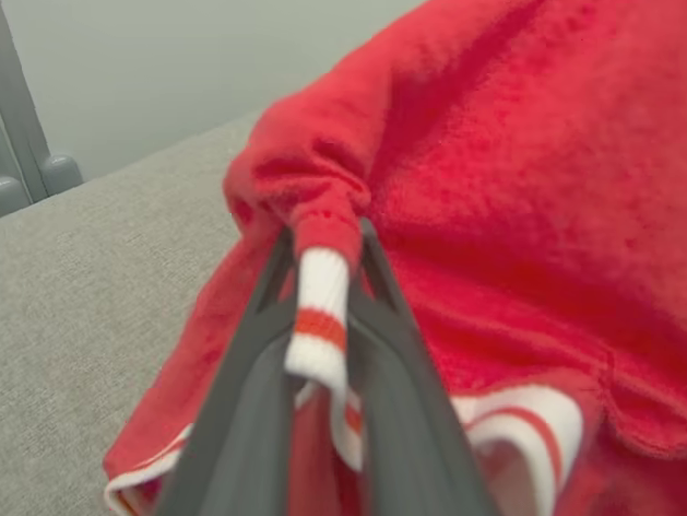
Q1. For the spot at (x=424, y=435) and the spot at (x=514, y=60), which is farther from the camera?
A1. spot at (x=514, y=60)

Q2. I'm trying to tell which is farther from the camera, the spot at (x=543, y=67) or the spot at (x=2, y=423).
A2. spot at (x=2, y=423)

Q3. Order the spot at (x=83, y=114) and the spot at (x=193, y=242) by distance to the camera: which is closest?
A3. spot at (x=193, y=242)

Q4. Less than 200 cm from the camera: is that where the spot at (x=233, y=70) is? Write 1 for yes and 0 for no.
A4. 1

